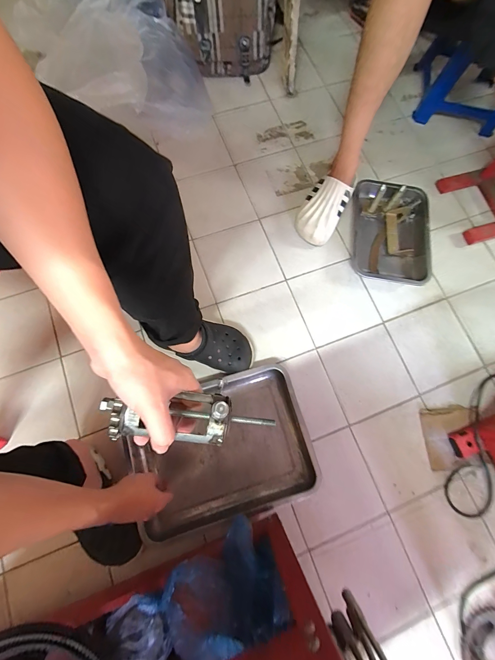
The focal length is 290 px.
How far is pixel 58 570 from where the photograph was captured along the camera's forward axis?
60.1cm

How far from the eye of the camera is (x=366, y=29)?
0.515 meters

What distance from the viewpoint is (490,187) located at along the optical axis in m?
0.815

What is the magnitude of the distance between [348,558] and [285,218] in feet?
2.670

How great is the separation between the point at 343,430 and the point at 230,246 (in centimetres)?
55.2

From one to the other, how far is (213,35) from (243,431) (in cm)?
107.1

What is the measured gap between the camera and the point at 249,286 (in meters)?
0.765

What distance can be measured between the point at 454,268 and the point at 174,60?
0.915 metres

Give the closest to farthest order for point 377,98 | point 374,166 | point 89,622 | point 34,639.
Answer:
point 34,639
point 89,622
point 377,98
point 374,166

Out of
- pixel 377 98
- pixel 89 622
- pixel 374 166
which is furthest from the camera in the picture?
pixel 374 166

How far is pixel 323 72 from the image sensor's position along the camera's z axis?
934 mm

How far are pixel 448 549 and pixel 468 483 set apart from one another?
143mm

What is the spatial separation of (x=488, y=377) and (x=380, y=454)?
1.112 feet

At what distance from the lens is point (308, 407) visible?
2.295 ft

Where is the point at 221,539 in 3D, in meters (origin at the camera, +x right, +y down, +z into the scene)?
(-0.051, 0.412, 0.568)

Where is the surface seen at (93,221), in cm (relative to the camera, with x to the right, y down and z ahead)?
(-13.4, -9.5, 25.2)

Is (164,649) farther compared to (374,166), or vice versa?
(374,166)

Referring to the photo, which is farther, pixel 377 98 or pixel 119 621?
pixel 377 98

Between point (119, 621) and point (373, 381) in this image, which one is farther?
point (373, 381)

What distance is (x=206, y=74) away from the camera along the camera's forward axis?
0.864m

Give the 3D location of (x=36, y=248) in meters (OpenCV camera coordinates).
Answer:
(-0.163, -0.063, 0.223)

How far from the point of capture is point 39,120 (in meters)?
0.205

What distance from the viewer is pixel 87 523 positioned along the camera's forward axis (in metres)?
0.369
